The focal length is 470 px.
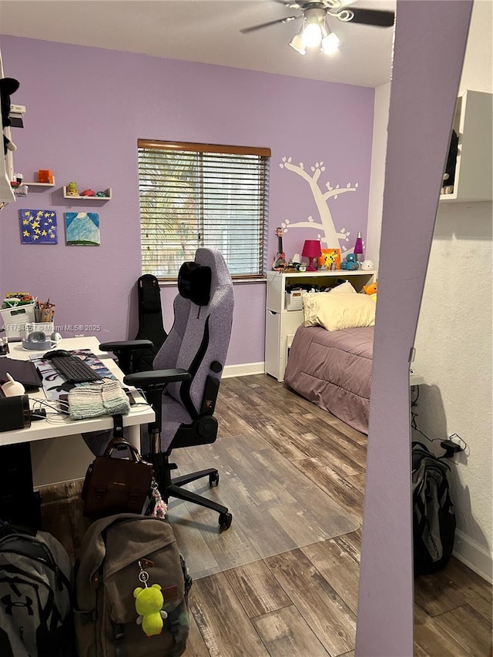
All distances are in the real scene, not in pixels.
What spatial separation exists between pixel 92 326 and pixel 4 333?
3.95 ft

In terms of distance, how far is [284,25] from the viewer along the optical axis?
309cm

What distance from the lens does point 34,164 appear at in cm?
351

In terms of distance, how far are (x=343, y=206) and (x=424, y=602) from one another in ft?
13.5

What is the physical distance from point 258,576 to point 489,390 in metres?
1.47

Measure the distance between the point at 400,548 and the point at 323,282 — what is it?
3777 mm

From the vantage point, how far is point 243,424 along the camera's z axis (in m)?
3.39

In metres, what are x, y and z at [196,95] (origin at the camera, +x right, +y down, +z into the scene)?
(-0.42, -1.93, 3.89)

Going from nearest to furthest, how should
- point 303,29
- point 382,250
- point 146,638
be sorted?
point 382,250
point 146,638
point 303,29

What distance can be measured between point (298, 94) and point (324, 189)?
87 cm

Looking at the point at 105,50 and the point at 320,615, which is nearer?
the point at 320,615

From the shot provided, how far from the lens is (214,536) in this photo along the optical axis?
2.15 m

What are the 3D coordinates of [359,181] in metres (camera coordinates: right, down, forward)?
(1.12, -1.46, 4.67)

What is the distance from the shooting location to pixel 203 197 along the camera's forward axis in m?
4.18

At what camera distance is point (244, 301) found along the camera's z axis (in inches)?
175

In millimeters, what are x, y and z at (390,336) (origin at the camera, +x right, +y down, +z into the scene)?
(325, 19, 1065)

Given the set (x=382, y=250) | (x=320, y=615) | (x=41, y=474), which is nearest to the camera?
(x=382, y=250)

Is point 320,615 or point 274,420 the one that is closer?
point 320,615

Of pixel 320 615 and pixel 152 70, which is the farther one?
pixel 152 70

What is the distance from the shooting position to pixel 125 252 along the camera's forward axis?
3.91 meters

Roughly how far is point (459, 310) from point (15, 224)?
349 cm

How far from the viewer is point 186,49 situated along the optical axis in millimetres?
3572

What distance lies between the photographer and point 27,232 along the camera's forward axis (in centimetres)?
356
